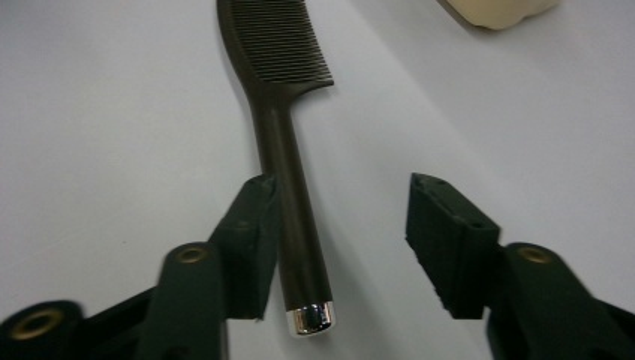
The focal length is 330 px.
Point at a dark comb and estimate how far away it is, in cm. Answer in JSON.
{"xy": [271, 47], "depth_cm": 17.5}
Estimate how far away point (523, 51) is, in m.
0.190
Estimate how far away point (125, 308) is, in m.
0.061
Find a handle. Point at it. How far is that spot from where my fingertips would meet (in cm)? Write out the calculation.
Where the fingertips would meet: pixel (342, 198), depth ~ 11.2 cm
Handle: pixel (300, 267), depth ~ 13.3 cm
Ahead = object depth - fingertip depth = 13.3 - 11.2 = 2.1 cm
Right of the fingertips ~ -1.6 cm
Down from the fingertips ~ 2.9 cm
Straight-line distance = sqrt(ahead**2 + right**2 + down**2) = sqrt(2.1**2 + (-1.6)**2 + 2.9**2) = 3.9 cm
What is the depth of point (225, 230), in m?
0.071
